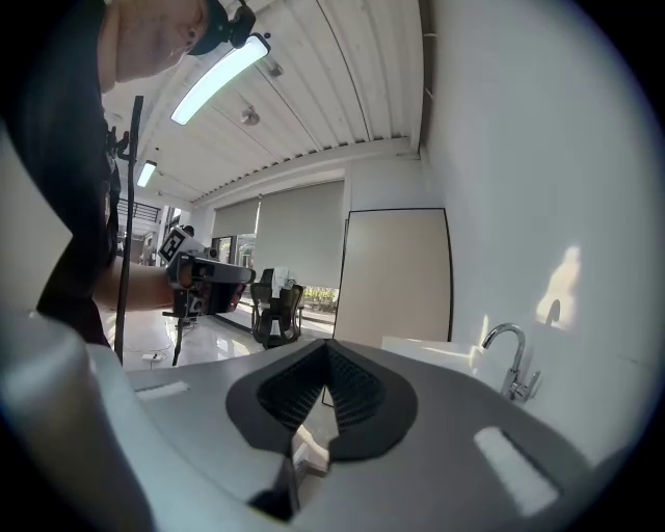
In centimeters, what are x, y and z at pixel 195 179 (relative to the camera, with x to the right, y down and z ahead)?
(-289.5, -184.3, 258.9)

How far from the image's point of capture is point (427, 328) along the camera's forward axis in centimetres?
102.7

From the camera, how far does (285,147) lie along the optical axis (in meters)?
2.01

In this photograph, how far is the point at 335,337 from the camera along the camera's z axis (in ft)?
4.25

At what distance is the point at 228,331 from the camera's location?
2385 millimetres

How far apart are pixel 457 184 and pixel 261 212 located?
3037 millimetres

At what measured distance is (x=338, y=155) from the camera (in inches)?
78.95

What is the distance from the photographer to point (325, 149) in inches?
81.18

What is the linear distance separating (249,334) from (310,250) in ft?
5.91

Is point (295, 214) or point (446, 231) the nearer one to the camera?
point (446, 231)

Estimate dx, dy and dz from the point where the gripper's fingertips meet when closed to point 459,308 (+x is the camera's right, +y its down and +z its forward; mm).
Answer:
(909, 255, 761)

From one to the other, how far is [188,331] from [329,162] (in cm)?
358.5

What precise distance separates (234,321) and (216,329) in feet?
1.21

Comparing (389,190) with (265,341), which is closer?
(265,341)

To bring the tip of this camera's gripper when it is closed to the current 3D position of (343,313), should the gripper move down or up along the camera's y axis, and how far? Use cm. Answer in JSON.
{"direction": "down", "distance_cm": 38.3}

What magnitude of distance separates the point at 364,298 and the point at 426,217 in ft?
3.03

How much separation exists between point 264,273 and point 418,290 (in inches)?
56.92

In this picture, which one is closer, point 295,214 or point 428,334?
point 428,334

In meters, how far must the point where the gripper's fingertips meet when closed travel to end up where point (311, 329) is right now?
2.15

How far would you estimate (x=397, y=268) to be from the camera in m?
1.24

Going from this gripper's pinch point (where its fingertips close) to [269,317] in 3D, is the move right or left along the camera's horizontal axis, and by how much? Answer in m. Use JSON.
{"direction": "left", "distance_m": 0.600}

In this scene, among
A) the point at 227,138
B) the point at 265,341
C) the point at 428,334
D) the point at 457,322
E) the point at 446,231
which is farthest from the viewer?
the point at 227,138

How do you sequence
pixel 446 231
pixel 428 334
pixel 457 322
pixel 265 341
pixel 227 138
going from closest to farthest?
pixel 457 322 → pixel 428 334 → pixel 446 231 → pixel 265 341 → pixel 227 138

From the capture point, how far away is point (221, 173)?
2.54m

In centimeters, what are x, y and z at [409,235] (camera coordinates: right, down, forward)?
(71.8, -24.4, 127.3)

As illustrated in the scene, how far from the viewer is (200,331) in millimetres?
2139

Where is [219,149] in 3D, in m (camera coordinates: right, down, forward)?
(-1.724, -1.821, 1.876)
